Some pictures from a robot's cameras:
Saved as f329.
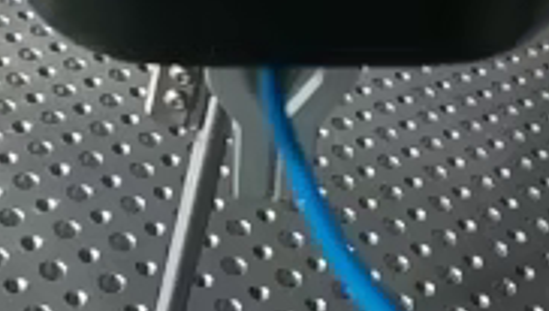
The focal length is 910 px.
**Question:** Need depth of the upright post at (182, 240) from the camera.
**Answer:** 22.9 centimetres

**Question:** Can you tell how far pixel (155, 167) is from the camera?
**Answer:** 35.3 centimetres

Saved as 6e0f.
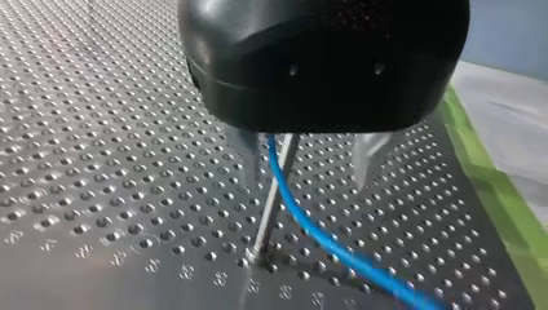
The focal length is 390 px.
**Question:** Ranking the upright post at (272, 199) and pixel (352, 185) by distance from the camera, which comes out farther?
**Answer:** Pixel (352, 185)

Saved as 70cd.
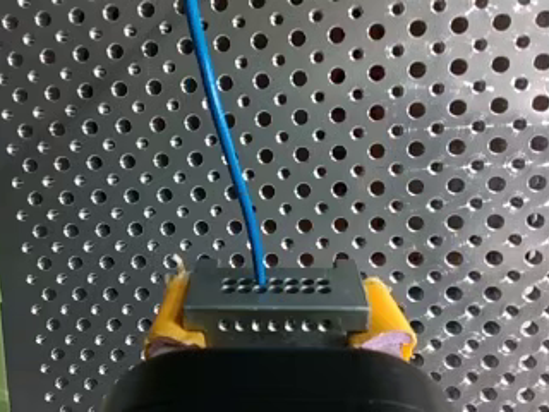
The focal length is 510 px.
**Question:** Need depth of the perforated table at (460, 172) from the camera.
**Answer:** 27.4 centimetres

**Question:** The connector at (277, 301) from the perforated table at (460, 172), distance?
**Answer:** 19.3 centimetres

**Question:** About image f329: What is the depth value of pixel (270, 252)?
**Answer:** 33.3 centimetres

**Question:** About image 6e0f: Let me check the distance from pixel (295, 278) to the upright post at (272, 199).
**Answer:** 5.7 centimetres

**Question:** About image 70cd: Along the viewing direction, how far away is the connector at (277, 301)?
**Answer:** 11.2 centimetres

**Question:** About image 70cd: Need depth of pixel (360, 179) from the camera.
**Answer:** 28.1 centimetres

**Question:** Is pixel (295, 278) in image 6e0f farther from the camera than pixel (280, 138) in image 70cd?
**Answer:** No

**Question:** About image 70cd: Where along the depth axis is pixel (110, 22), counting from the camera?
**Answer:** 28.3 centimetres

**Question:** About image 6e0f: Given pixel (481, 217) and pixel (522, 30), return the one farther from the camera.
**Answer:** Pixel (522, 30)

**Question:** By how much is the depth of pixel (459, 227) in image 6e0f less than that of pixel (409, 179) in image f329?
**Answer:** 6.5 centimetres

